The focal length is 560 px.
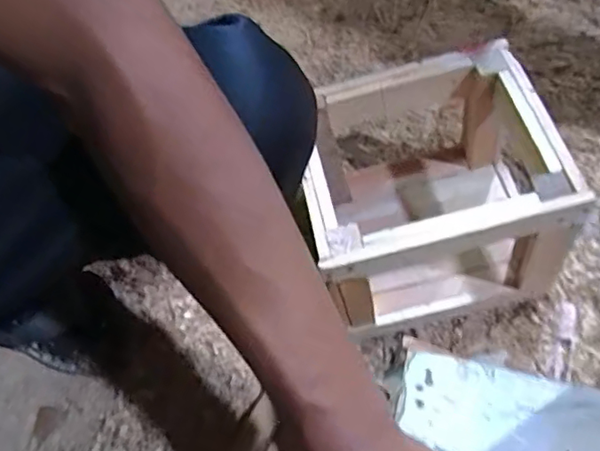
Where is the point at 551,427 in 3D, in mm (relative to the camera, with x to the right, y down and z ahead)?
(152, 122, 333)

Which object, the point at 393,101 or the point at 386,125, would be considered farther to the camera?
the point at 386,125

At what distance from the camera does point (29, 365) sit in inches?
23.88

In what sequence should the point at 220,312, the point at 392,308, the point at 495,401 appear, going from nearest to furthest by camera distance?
1. the point at 220,312
2. the point at 495,401
3. the point at 392,308

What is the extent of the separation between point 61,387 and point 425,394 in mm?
408

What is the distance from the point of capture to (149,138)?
9.67 inches

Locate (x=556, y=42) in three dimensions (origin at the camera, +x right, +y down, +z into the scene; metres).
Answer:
(0.314, -0.225, 0.679)

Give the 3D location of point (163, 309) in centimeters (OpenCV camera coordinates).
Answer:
(-14.3, 8.9, 60.1)

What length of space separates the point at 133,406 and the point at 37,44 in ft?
1.352

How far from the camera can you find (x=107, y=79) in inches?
9.29

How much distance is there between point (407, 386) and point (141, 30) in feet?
0.838

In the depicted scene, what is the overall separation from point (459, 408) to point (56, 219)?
0.271 meters

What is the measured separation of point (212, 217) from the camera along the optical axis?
259mm

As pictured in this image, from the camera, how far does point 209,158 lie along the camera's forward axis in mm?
256

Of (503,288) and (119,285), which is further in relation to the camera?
(119,285)

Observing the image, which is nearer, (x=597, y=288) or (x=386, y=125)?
(x=597, y=288)

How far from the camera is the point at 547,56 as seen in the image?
675 millimetres

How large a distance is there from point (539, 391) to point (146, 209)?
257mm

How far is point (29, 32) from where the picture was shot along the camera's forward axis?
22.1 centimetres

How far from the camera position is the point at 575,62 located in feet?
2.162

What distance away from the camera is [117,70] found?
9.30 inches

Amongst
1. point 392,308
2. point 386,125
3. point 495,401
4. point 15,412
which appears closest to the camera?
point 495,401

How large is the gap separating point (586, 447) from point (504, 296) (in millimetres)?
196
